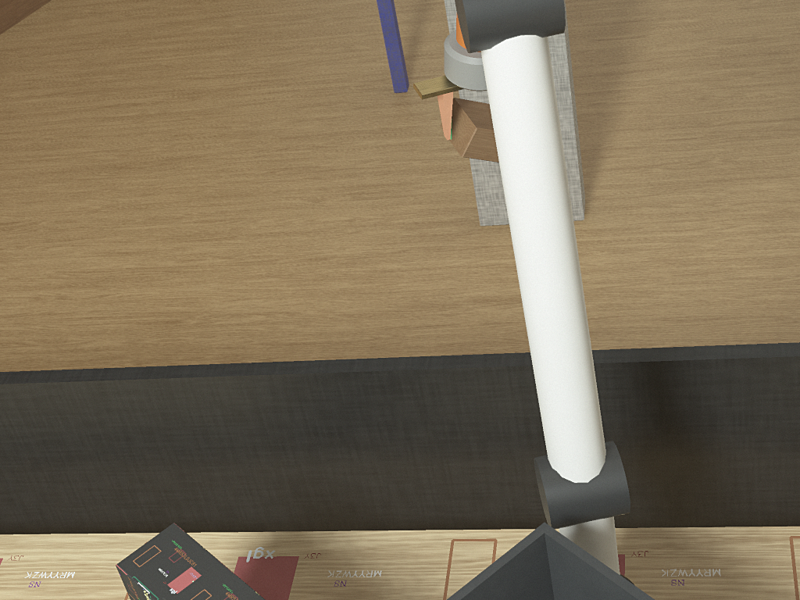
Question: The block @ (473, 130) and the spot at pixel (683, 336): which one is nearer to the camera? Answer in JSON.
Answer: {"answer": "block @ (473, 130)"}

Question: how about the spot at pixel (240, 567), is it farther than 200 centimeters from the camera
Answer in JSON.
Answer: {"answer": false}

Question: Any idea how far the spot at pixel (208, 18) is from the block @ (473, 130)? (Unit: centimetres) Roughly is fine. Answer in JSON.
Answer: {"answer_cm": 265}

